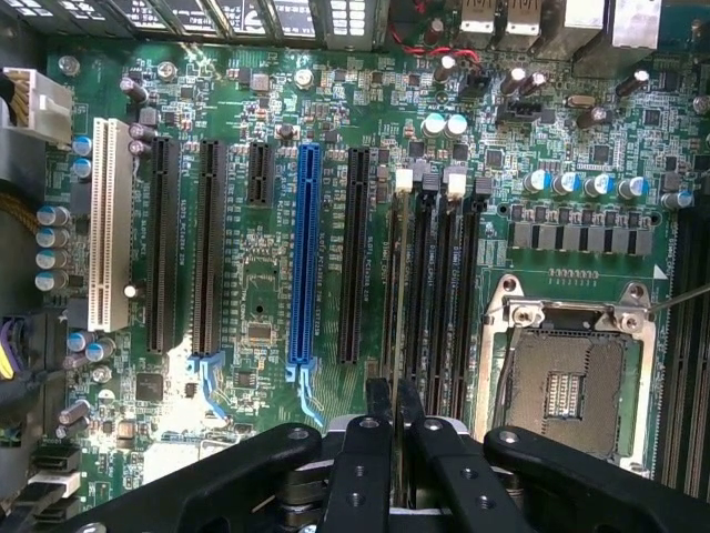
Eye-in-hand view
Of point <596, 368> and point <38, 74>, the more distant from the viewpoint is point <596, 368>.
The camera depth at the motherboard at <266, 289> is 188 mm.
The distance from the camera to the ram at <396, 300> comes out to 187 mm.
